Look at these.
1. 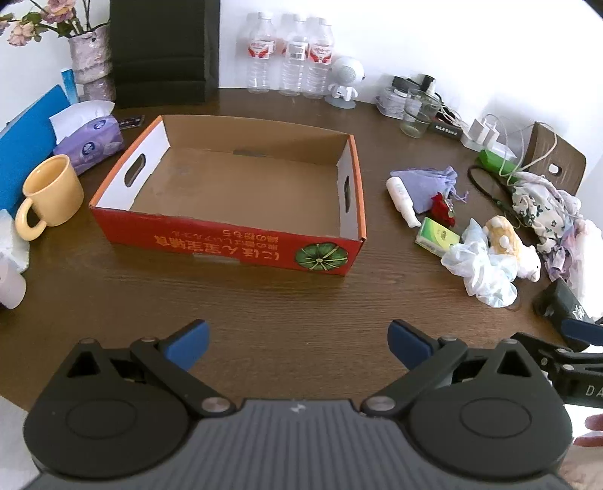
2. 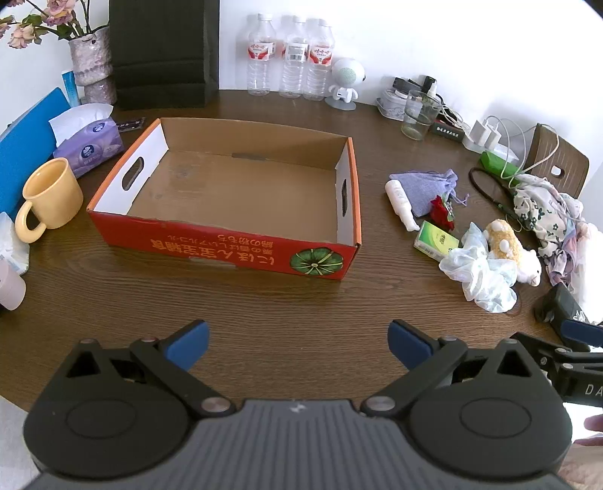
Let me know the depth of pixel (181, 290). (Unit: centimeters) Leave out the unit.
31.1
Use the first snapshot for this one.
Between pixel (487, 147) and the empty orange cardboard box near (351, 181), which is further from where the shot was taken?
pixel (487, 147)
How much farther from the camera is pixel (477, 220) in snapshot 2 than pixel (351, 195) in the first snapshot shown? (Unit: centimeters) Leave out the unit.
9.8
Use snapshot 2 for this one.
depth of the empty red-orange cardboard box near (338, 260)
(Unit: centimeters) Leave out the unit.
31.0
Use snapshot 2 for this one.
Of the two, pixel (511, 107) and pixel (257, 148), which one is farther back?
pixel (511, 107)
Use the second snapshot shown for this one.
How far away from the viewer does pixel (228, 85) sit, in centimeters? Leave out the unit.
65.7
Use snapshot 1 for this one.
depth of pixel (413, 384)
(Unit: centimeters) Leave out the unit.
6.6
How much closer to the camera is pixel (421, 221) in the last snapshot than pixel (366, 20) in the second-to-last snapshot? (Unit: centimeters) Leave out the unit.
7.1
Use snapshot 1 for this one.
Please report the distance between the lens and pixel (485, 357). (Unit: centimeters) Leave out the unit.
7.5
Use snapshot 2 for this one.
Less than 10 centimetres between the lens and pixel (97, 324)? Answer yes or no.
no
